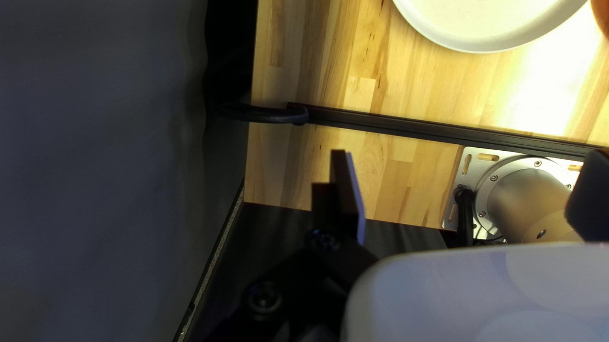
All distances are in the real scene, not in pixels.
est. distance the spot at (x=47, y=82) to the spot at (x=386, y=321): 12.8 inches.
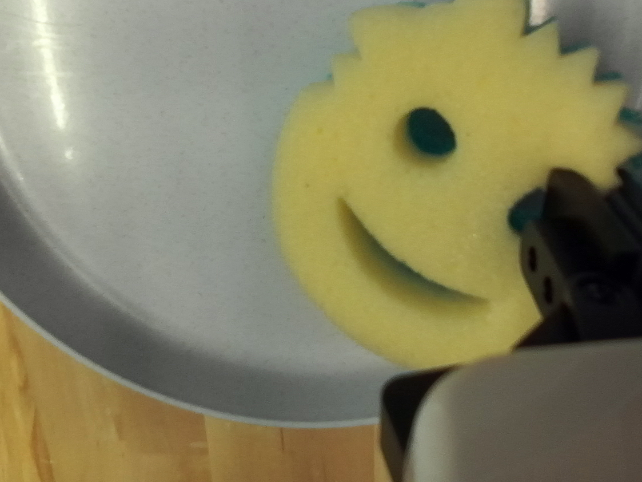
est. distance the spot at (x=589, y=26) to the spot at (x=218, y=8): 4.5 inches.
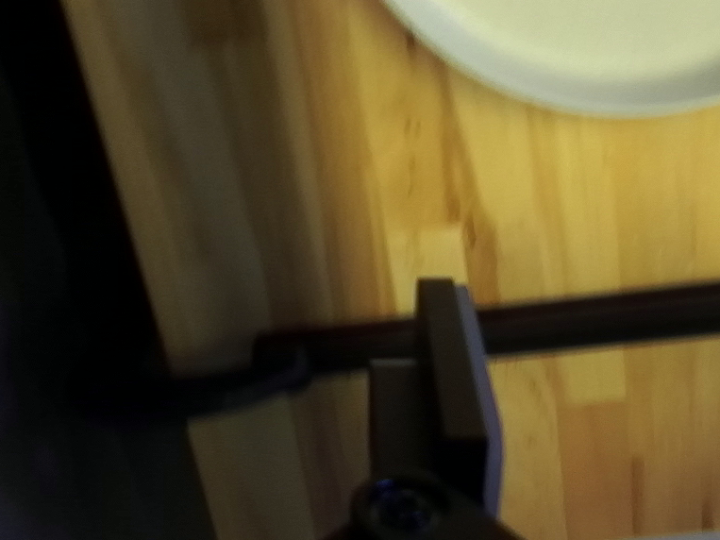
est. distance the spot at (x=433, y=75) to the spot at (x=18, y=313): 10.6 inches.
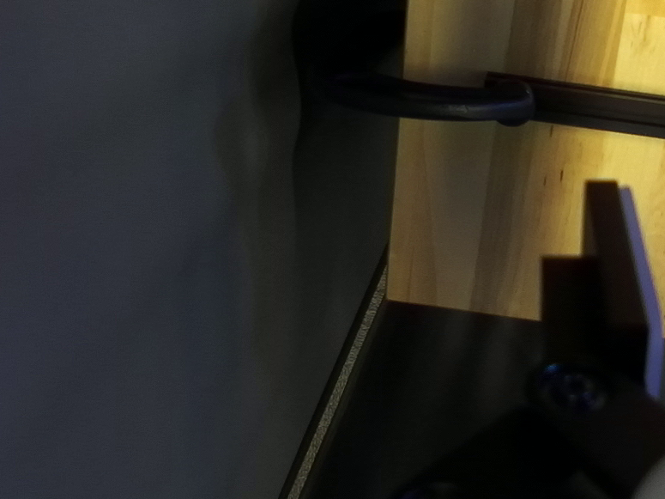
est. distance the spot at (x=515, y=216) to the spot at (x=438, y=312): 3.5 inches.
